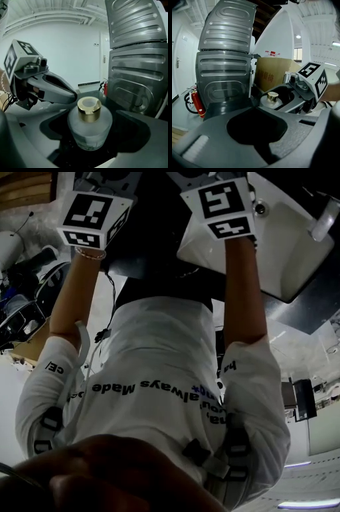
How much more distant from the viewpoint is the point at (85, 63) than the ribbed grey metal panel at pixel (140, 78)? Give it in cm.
Something like 162.1 cm.

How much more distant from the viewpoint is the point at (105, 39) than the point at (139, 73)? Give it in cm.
Something like 153.4 cm.

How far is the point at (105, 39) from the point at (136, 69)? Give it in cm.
About 230.7 cm, straight-line.

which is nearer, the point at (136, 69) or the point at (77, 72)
The point at (136, 69) is closer to the camera.

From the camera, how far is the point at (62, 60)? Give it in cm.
Its depth is about 165.0 cm.

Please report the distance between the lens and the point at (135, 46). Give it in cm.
24.4 cm from the camera.

